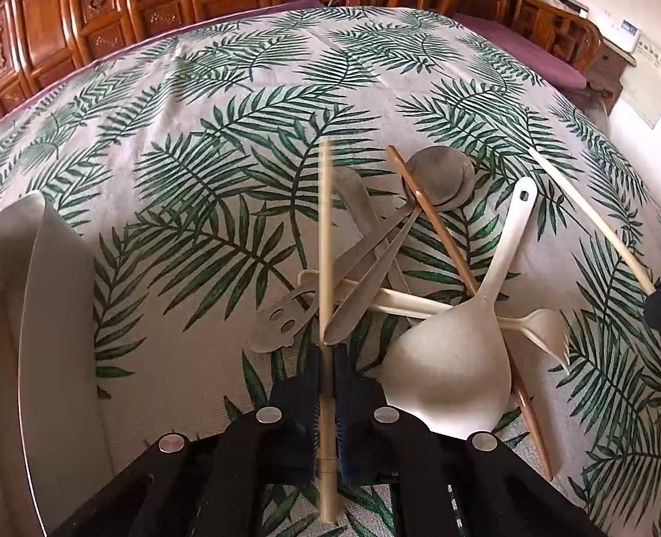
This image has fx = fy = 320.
Who's farther from the camera here, the brown chopstick at 436,224 or point 363,530?
1. point 363,530
2. the brown chopstick at 436,224
2
Is the table at 276,96 less than 30 cm out from the lens?
1. Yes
2. No
1
In this picture, how far from the camera is the metal spoon at 439,172?
1. 7.9 cm
2. 3.6 cm
3. 17.3 cm
4. 37.9 cm
3
Guess how far the white tray at 57,316 is from the lens.
1. 9.9 cm
2. 14.2 cm
1
If I'm looking through this camera, how far away is the pale chopstick at 324,245?
1. 14.3 cm
2. 20.7 cm
3. 30.2 cm
1
Compare the depth of the big white spoon at 455,368 and point 432,122. Which is farther?
1. the big white spoon at 455,368
2. point 432,122
2
Camera-to-point 381,92 range?
1. 46.6 cm
2. 12.6 cm
3. 24.2 cm
3
